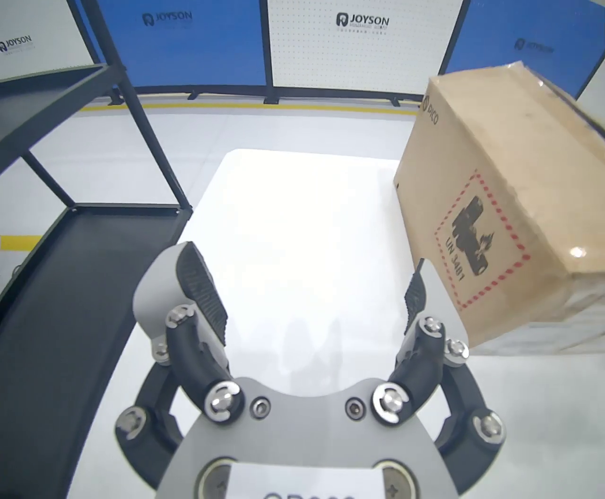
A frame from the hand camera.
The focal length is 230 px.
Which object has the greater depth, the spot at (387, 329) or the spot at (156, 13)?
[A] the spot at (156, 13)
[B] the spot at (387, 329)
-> [A] the spot at (156, 13)
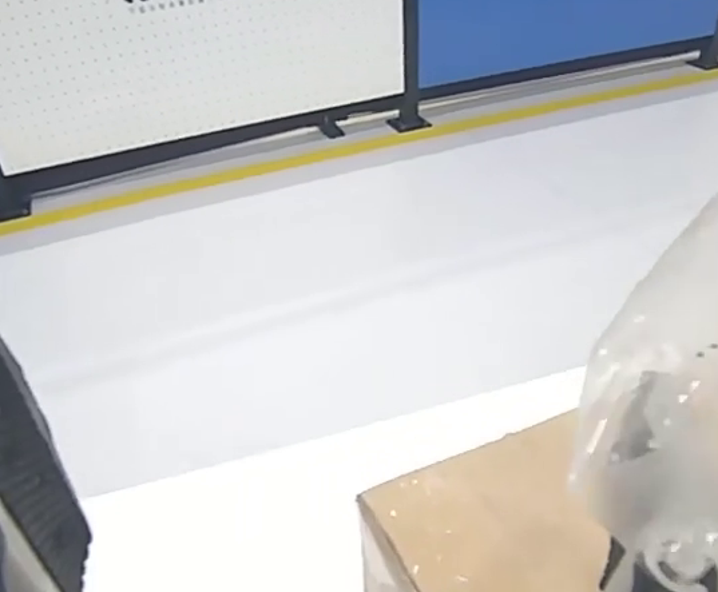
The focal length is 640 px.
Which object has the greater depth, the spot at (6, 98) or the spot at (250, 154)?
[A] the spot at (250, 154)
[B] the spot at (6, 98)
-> [A] the spot at (250, 154)
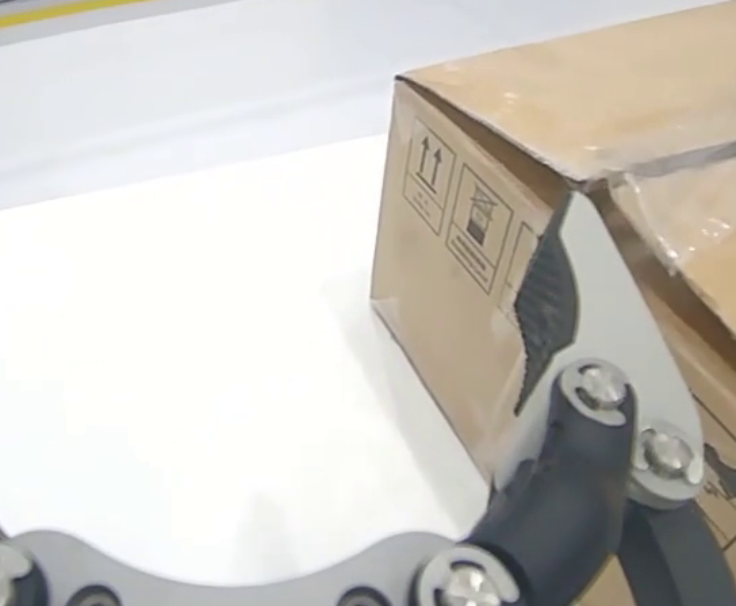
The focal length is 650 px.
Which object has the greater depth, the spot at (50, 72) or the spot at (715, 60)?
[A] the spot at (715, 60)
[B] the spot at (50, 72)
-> [B] the spot at (50, 72)
